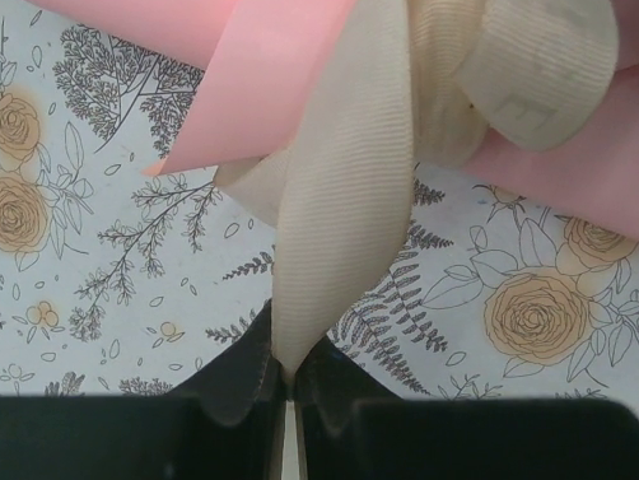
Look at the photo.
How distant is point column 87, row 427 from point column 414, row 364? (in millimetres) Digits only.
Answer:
195
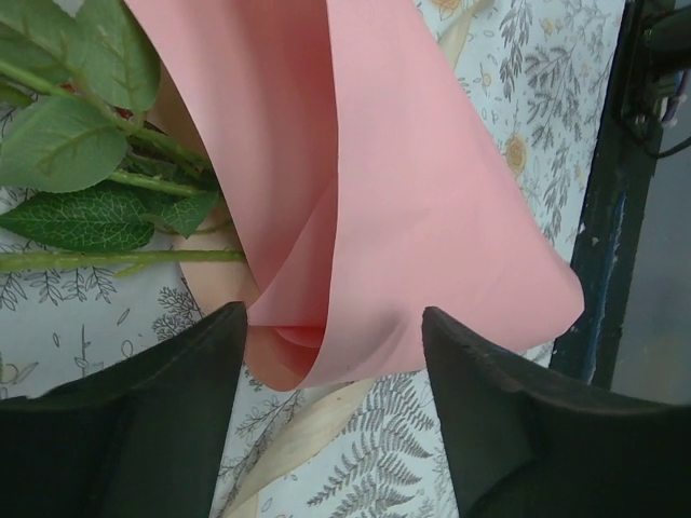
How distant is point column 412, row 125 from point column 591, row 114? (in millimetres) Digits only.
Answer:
350
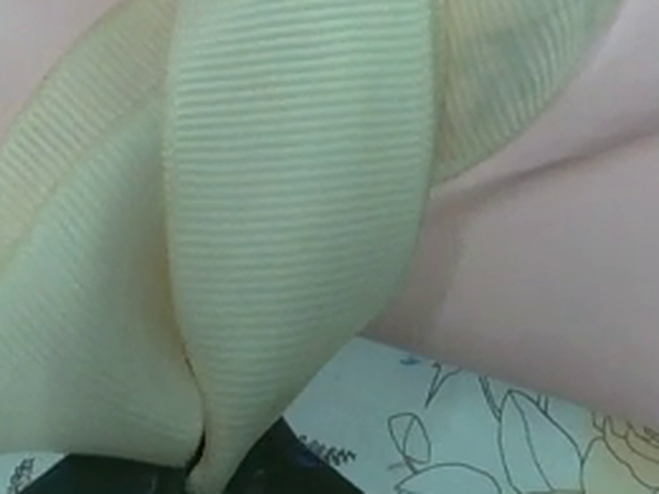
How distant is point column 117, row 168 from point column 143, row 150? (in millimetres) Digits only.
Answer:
3
